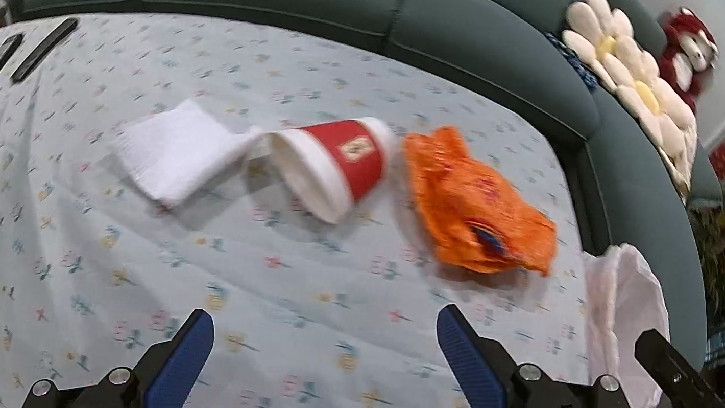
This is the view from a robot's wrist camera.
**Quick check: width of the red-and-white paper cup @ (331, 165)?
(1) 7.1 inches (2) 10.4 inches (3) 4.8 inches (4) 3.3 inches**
4

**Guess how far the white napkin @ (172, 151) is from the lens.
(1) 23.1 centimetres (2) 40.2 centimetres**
1

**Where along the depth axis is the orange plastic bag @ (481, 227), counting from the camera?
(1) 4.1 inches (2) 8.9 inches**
2

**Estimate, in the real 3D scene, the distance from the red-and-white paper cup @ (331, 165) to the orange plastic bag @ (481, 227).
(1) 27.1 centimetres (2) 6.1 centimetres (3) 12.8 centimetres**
3

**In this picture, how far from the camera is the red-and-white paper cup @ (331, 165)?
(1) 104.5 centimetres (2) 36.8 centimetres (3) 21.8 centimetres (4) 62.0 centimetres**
3

